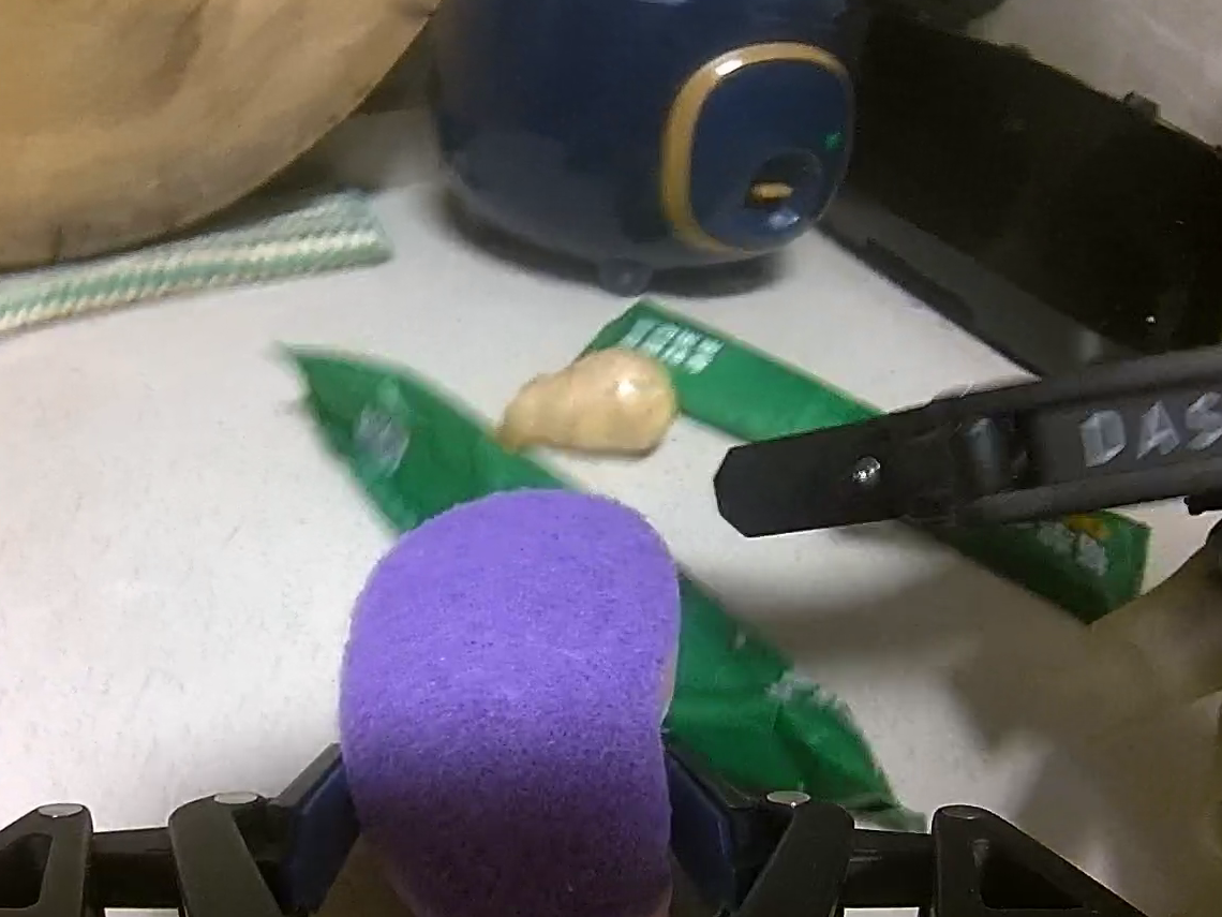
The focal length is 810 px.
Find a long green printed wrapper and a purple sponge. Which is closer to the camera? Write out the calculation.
Long green printed wrapper: at (422, 457), depth ≈ 24.9 cm
Purple sponge: at (511, 636), depth ≈ 13.9 cm
Comparison: 13.9 < 24.9
Closer: purple sponge
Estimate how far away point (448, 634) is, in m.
0.142
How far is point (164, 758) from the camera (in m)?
0.187
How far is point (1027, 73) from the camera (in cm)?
28.4
